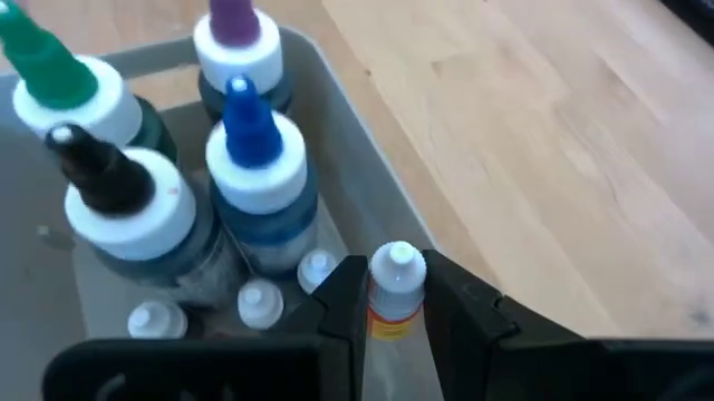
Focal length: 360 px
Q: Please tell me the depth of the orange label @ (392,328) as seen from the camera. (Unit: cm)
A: Its depth is about 10.5 cm.
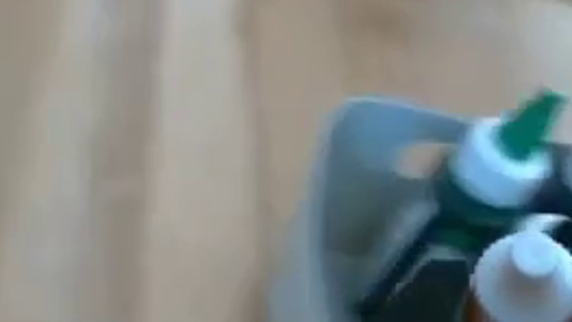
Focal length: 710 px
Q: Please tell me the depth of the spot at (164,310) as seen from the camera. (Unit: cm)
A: Its depth is about 25.4 cm.
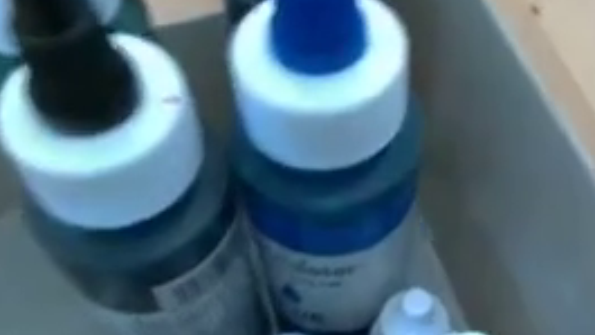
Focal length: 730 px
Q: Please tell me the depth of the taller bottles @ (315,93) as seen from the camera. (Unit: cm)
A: Its depth is about 10.9 cm.
